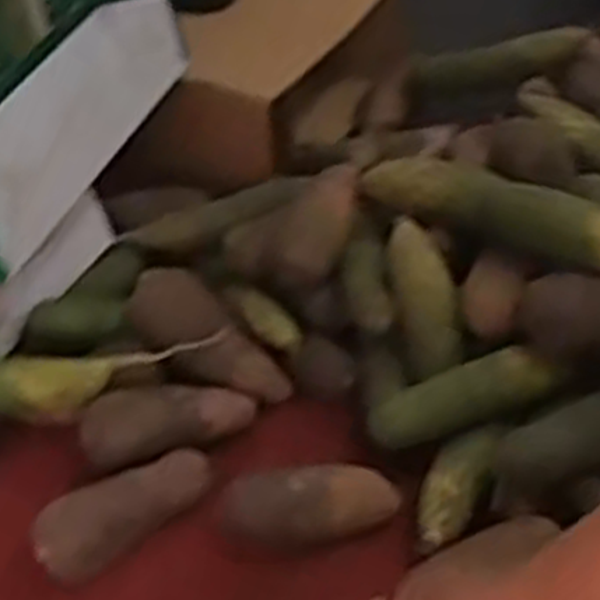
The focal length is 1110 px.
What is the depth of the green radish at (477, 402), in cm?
101.2
